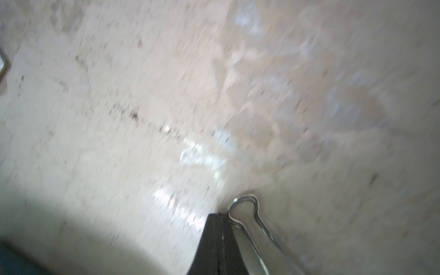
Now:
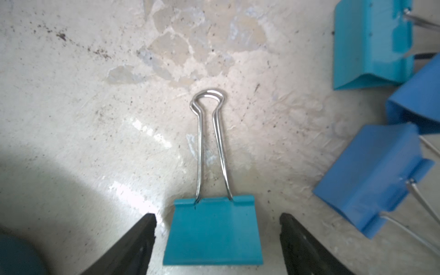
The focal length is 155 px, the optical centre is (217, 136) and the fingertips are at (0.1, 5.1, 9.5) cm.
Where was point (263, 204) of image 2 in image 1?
out of view
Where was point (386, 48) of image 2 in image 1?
out of view
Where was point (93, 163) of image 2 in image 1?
[171, 251]
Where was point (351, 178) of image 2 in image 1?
out of view
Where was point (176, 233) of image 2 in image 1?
out of view
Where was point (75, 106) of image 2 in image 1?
[151, 188]
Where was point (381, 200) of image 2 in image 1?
out of view
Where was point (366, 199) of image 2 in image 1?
out of view
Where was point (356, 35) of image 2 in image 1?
out of view
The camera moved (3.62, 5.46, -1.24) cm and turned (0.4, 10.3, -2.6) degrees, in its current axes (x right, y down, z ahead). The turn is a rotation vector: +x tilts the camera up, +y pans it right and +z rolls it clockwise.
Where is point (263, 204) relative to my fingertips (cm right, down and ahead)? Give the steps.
Same point in image 1: out of view, so can't triangulate
Depth by eye ≈ 10.0 cm
Right of the camera ≈ 3.0 cm
Down from the camera ≈ 4.1 cm
Offset = (right, down, depth) - fingertips = (3.0, 4.1, 10.0) - (0.1, 5.1, 9.5) = (2.9, -1.0, 0.5) cm
Is that point where the fingertips would close? maybe
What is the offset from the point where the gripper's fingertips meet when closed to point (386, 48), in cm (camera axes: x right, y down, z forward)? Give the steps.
Same point in image 1: out of view, so can't triangulate
Depth by eye ≈ 7.6 cm
Right of the camera ≈ 8.3 cm
Down from the camera ≈ -4.0 cm
Offset = (right, down, depth) - fingertips = (8.3, -4.0, 7.6) - (0.1, 5.1, 9.5) = (8.2, -9.1, -1.9) cm
Is that point where the fingertips would close? no
